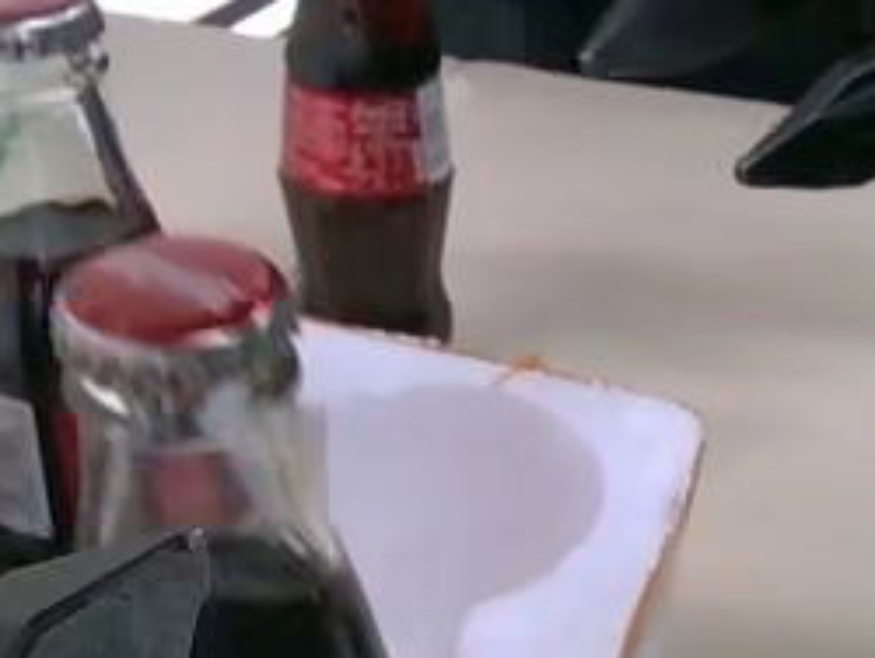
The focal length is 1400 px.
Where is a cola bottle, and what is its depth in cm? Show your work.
Location: (362, 110)
Opposite edges: (288, 80), (439, 80)
Span in pixels = 439 − 288 = 151 px
Actual span ≈ 4.5 cm
Distance = focal length × actual span ÷ span in pixels = 1400 × 4.5 ÷ 151 = 41.7 cm
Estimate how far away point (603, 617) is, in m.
0.243
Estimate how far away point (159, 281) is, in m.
0.171
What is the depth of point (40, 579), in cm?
8.4
